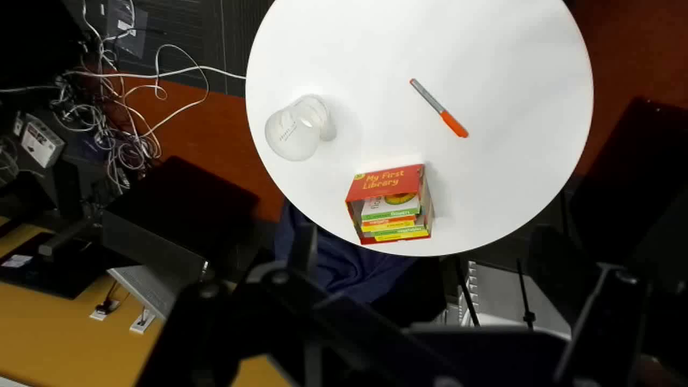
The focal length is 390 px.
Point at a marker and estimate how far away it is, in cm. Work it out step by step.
Location: (439, 107)
Edge pixels: (412, 78), (466, 138)
Span in pixels = √((466 - 412)² + (138 - 78)²) = 81 px
Physical span ≈ 14.0 cm
Distance = focal length · physical span / span in pixels = 390 · 14.0 / 81 = 67.4 cm
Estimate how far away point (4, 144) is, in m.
2.120
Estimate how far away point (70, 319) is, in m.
1.868
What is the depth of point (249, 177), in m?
1.855
